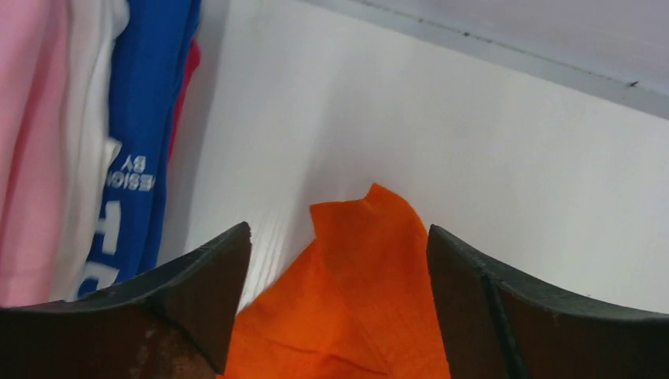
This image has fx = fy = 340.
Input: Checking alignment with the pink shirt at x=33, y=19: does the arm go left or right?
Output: Left, judging by the image.
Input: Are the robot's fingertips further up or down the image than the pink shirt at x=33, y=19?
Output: The robot's fingertips are further down in the image.
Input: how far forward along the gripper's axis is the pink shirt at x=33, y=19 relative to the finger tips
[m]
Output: Something like 0.061 metres.
